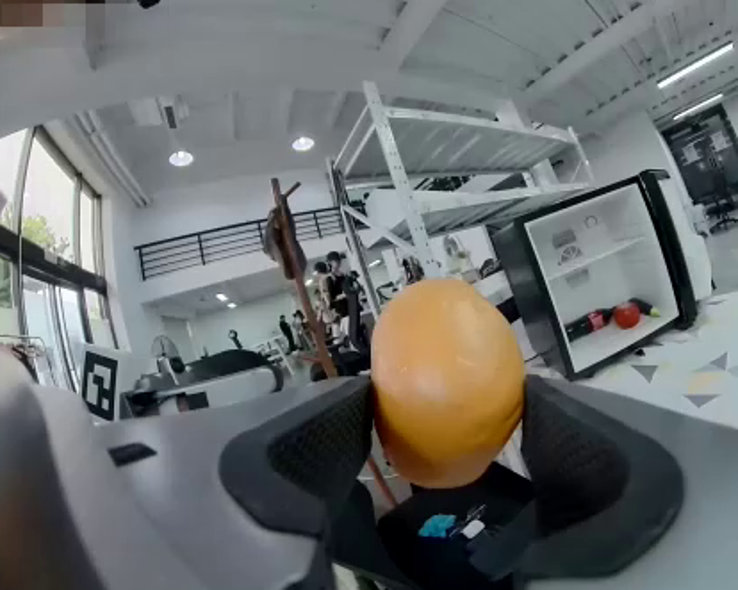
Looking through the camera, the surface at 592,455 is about 2.2 in away.
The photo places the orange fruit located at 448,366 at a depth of 3.8 in.
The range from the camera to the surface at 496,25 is 51.5 in.
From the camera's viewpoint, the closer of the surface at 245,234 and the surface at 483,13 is the surface at 483,13.
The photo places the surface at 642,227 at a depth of 19.1 in.
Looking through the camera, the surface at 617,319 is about 22.9 in away.
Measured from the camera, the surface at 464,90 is 71.5 in away.
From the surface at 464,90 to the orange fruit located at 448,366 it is 102.3 in.
